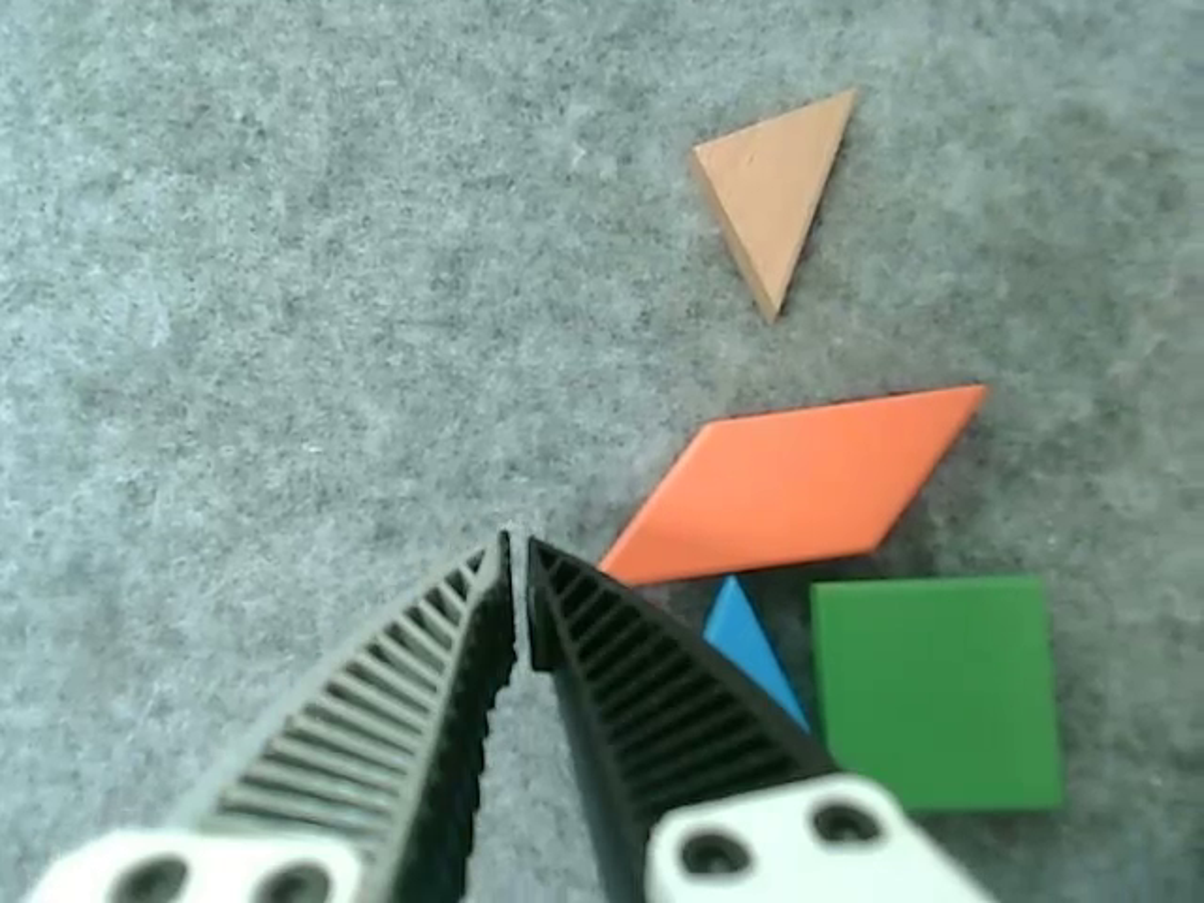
Which has more distance from the camera: the tan triangle at <772, 185> or the small blue triangle at <747, 646>? Answer: The tan triangle
Tell me the distance between the camera and the green square. Answer: 13.4 centimetres
Planning a pinch grasp on the green square: how wide is it? Answer: 3.7 centimetres
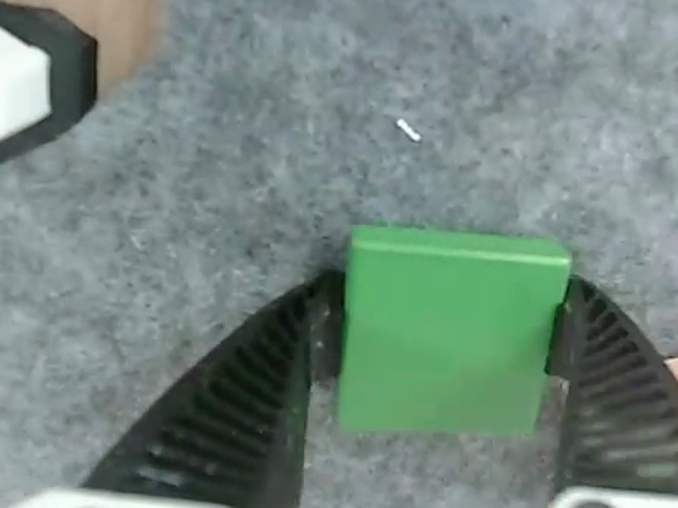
Tell me the distance between the camera and the green square. Answer: 11.5 centimetres
